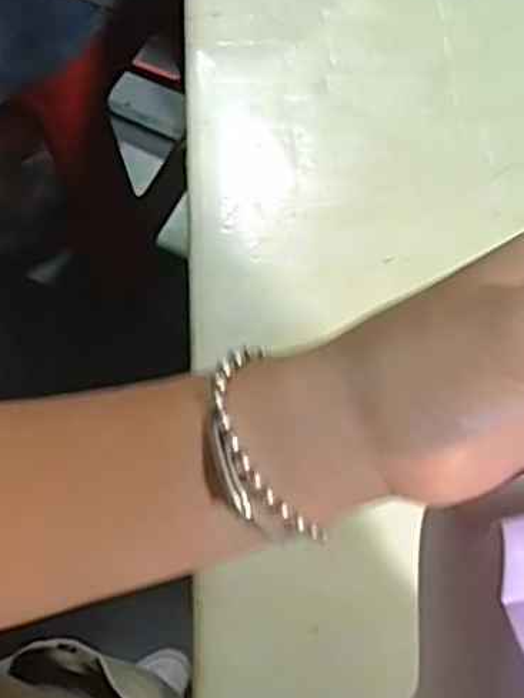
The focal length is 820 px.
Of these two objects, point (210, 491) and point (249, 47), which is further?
point (249, 47)

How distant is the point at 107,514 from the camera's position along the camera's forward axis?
248mm

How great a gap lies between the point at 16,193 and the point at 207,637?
933 mm

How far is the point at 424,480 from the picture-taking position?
0.718 ft

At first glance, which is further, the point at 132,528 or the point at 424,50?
the point at 424,50

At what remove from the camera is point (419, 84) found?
0.631m

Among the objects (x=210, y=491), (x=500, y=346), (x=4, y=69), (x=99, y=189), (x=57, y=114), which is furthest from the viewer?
(x=99, y=189)

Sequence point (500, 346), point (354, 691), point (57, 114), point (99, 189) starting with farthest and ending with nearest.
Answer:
point (99, 189) → point (57, 114) → point (354, 691) → point (500, 346)

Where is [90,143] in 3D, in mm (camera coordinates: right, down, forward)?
(-242, -291, 1182)

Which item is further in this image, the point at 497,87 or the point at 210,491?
the point at 497,87

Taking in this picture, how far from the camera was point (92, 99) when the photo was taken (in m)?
1.062

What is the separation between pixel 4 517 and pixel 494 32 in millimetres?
550

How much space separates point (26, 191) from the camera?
1.246 metres

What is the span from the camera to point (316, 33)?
63.5 centimetres

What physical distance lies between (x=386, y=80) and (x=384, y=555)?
0.365 m

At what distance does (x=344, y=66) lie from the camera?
63.2 cm

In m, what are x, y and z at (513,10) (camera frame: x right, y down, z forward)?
(0.198, -0.266, 0.642)

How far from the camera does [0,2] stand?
34.83 inches

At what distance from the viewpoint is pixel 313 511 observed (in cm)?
23.1

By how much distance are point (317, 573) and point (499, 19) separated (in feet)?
1.485

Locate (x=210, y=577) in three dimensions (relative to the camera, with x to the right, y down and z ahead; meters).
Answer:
(-0.030, 0.135, 0.480)

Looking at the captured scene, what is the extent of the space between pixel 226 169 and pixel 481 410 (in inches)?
17.25

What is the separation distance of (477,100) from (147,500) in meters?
0.488
